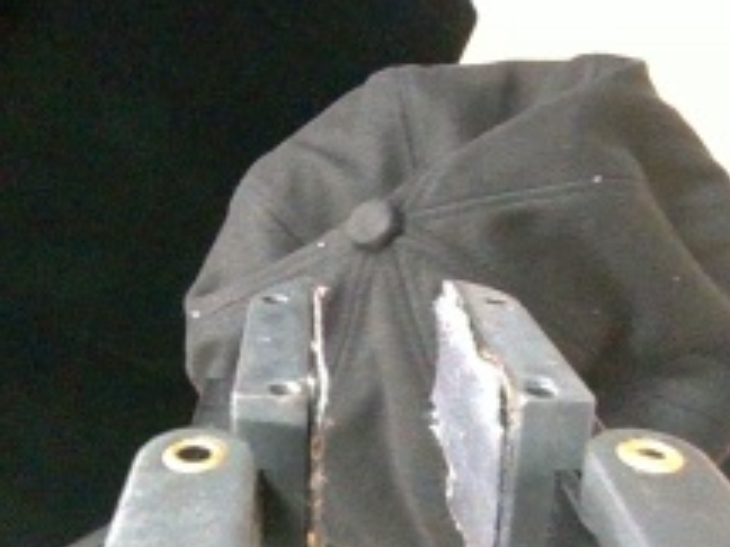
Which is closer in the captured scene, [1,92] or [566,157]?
[566,157]

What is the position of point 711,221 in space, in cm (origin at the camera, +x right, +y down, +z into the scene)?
(12.6, -1.9, 27.9)

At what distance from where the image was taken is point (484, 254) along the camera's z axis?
0.248 m

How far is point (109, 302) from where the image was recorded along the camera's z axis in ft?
3.914

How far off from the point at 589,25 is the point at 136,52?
79.6 cm

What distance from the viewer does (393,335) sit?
0.250 m

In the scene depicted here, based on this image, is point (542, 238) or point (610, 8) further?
point (610, 8)

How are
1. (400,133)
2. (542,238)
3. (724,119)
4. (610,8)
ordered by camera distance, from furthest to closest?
1. (610,8)
2. (724,119)
3. (400,133)
4. (542,238)

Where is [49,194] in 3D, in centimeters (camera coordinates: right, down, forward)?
(-49.7, -12.5, 112.3)

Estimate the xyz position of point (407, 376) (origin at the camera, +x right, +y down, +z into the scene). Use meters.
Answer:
(0.014, 0.035, 0.248)

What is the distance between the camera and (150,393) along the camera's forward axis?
1.248 meters

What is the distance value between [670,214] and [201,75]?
41.54 inches

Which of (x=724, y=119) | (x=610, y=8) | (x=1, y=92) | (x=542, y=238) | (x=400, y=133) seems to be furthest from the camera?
(x=1, y=92)

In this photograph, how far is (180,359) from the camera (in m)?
1.264

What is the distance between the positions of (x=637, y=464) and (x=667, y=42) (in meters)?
0.516

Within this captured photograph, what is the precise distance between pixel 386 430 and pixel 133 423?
1092mm

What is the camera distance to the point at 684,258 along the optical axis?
0.259 meters

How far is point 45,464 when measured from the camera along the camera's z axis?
1.182 m

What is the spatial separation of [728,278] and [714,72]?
10.12 inches

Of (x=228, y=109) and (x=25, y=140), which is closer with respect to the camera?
(x=25, y=140)

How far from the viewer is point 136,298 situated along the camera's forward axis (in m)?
1.213

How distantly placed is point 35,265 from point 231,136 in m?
0.385

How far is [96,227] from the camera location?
1.164m
